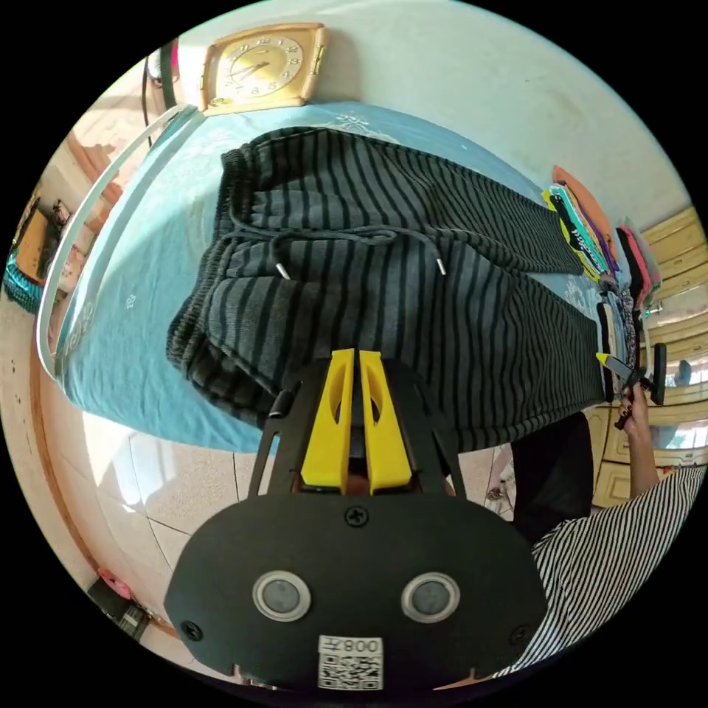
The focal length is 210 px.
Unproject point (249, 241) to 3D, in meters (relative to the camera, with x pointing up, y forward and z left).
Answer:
(0.173, 0.252, 0.158)

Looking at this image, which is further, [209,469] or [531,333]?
[209,469]

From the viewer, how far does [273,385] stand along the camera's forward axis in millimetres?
229

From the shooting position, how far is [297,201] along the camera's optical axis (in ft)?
0.859

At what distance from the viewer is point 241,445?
0.824ft

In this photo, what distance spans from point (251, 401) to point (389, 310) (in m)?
0.211

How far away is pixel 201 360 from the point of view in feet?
0.694

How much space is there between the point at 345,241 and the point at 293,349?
0.162m

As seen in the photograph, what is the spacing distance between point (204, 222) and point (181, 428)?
0.347 m

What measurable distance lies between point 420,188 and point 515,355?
36.5 centimetres

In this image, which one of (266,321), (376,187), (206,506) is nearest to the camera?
(266,321)

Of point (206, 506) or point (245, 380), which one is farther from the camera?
point (206, 506)

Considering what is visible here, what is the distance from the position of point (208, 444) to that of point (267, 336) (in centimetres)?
19.0

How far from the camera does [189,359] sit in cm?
20.6

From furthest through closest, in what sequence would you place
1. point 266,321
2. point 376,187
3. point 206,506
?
point 206,506 → point 376,187 → point 266,321

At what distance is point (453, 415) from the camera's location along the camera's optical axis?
0.913 feet

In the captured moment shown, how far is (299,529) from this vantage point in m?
0.044

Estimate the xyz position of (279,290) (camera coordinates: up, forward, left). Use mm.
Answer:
(80, 225, 91)

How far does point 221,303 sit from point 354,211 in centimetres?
23.1

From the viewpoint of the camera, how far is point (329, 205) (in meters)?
0.265

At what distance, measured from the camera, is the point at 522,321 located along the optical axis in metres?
0.330

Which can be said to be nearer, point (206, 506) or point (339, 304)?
point (339, 304)

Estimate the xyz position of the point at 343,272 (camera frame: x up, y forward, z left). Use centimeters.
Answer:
(11.6, 26.4, 1.9)
